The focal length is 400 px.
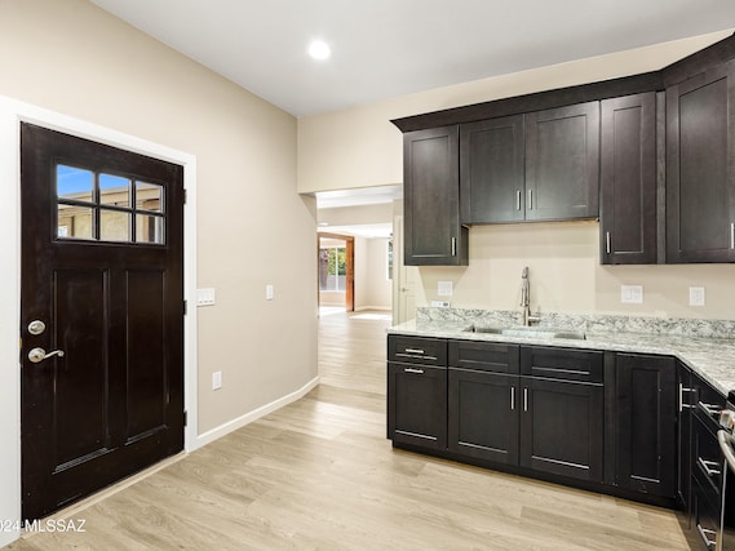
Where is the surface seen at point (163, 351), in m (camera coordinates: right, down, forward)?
(-1.43, 0.54, 2.86)

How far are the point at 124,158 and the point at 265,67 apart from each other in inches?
50.1

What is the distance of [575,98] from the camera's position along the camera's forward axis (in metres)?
2.56

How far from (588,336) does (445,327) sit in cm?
99

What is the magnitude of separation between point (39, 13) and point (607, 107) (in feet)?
10.9

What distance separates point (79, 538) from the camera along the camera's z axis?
208cm

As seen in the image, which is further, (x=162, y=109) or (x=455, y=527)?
(x=162, y=109)

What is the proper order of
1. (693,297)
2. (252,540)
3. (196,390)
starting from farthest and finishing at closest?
(196,390) > (693,297) > (252,540)

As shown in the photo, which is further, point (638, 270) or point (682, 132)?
point (638, 270)

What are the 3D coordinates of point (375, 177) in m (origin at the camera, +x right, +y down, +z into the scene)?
(0.08, -0.92, 3.72)

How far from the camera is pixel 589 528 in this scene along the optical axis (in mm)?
2033

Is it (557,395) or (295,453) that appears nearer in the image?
(557,395)

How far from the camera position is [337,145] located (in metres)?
3.94

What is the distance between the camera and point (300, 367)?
4.29m

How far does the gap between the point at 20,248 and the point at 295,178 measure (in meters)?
2.45

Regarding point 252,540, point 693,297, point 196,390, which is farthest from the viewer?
point 196,390

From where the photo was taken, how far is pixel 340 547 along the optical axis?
1955 millimetres

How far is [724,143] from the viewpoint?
6.77ft

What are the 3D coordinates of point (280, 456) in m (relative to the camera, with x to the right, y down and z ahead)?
(-0.63, 1.32, 2.93)

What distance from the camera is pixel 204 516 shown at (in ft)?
7.33

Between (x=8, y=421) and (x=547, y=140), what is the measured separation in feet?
11.5

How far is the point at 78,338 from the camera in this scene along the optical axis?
2.37m

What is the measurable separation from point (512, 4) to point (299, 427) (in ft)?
11.3
